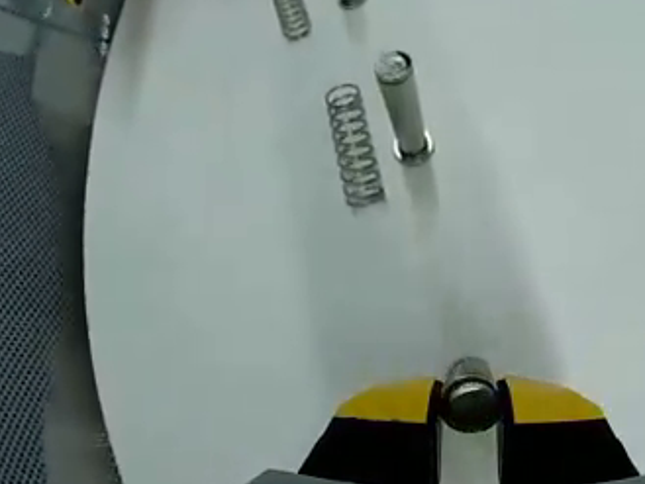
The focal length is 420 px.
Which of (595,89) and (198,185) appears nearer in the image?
(595,89)

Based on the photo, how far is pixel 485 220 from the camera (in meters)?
0.15

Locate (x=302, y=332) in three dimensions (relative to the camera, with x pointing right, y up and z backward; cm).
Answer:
(-0.9, -3.5, -16.1)

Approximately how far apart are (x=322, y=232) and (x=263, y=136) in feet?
0.18

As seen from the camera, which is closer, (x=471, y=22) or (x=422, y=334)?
(x=422, y=334)

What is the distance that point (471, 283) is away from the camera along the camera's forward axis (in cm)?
14.5

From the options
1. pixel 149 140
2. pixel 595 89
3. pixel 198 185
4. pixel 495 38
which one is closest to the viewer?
pixel 595 89

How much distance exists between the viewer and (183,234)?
0.627ft

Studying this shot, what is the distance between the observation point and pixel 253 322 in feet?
0.56

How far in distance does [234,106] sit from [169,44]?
0.284 feet

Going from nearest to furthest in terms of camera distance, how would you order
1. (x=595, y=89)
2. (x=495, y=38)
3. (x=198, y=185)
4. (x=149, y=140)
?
(x=595, y=89) → (x=495, y=38) → (x=198, y=185) → (x=149, y=140)

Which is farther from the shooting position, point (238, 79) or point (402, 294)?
point (238, 79)

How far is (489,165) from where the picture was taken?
15.3cm

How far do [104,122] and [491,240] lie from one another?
0.778 ft

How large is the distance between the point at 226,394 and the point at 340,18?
186 millimetres

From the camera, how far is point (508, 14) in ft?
0.55

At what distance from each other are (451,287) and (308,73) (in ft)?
0.40

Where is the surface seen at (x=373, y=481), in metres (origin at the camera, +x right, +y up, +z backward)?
(0.006, -0.045, -0.069)

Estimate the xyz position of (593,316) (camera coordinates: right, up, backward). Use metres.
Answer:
(0.096, -0.030, -0.127)

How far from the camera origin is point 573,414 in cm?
7.6

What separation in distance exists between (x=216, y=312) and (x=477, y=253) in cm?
11.1

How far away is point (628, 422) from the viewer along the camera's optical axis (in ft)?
0.37

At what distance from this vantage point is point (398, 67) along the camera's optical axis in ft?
0.37
